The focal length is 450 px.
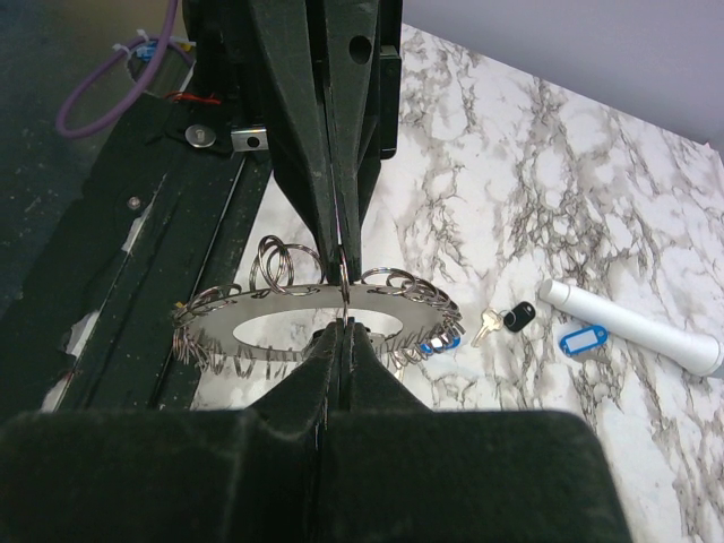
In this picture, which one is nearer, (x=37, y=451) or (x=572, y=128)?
(x=37, y=451)

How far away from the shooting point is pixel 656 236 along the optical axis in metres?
0.614

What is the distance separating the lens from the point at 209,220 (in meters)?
0.427

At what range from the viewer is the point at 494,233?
20.70 inches

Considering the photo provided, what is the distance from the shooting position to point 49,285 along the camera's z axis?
1.166ft

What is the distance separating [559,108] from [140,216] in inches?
24.13

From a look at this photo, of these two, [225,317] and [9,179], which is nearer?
[225,317]

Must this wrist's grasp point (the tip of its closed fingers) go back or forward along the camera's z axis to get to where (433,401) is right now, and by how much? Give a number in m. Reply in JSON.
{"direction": "forward", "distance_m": 0.262}

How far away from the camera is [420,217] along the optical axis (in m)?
0.503

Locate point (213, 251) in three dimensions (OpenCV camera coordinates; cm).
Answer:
(-14.2, -2.1, 41.5)

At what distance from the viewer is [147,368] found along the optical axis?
0.354 meters

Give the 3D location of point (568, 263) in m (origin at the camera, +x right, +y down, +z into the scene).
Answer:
(0.248, -0.013, 0.540)

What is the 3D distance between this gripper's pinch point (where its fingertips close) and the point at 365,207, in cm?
6.5

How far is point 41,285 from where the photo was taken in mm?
354

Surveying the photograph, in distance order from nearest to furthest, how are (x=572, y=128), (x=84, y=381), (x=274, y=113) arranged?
1. (x=274, y=113)
2. (x=84, y=381)
3. (x=572, y=128)

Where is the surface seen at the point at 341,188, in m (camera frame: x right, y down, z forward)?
(-0.008, -0.030, 0.157)

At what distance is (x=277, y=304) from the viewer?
0.581 ft

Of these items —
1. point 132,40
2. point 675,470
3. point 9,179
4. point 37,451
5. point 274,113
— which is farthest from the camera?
point 132,40

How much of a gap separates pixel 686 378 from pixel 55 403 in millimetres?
633

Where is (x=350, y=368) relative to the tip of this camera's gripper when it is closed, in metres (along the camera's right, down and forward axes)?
(0.003, 0.002, -0.045)

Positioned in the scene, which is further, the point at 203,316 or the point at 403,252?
the point at 403,252

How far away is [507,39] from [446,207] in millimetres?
365

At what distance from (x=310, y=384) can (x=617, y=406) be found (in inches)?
18.98

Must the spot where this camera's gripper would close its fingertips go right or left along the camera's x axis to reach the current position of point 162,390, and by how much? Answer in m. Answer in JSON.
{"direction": "left", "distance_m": 0.155}

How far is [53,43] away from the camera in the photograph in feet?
1.510

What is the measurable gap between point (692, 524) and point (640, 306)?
0.236 metres

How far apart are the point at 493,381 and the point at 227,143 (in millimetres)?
367
